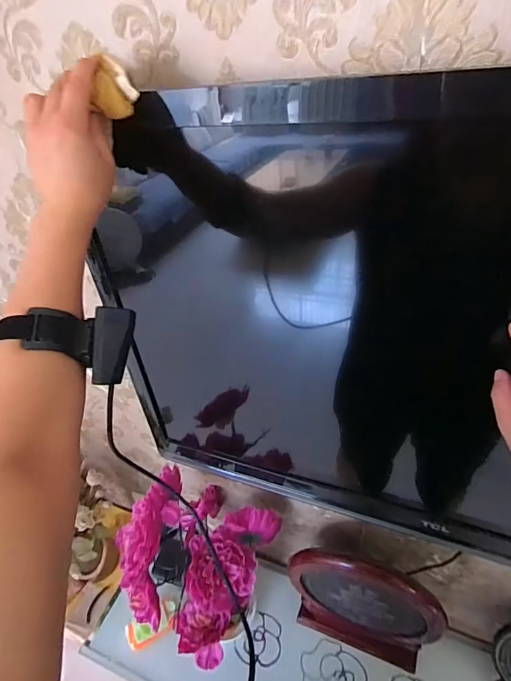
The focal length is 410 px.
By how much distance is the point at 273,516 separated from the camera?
2.709 ft

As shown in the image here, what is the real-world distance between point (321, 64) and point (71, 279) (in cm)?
30.2

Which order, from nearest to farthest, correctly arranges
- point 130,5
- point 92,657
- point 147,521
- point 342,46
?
1. point 342,46
2. point 130,5
3. point 147,521
4. point 92,657

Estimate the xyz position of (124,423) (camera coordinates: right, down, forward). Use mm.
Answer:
(-299, 190, 945)

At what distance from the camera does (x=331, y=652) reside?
0.89m

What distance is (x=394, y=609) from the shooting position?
2.442ft

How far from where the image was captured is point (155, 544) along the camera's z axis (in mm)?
640

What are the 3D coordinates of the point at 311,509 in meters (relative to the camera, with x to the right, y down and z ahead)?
(0.114, 0.346, 0.845)

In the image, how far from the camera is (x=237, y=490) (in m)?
0.91

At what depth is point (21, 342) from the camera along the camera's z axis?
33.4 cm

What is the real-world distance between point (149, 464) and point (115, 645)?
0.41 m

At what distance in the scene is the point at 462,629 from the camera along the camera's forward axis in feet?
2.78

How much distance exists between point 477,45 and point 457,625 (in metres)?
1.00

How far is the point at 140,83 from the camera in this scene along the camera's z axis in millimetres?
456

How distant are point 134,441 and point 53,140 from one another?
758 mm

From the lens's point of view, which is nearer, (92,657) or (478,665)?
(478,665)

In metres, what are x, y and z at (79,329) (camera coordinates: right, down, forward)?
(-0.153, -0.010, 0.360)

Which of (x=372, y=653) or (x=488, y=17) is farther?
(x=372, y=653)

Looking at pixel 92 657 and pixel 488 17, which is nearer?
pixel 488 17

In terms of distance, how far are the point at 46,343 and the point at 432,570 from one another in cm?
84.5

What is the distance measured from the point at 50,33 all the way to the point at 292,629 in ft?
3.71

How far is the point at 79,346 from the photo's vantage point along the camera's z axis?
0.36 meters

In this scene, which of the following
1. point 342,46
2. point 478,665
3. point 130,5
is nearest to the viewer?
point 342,46
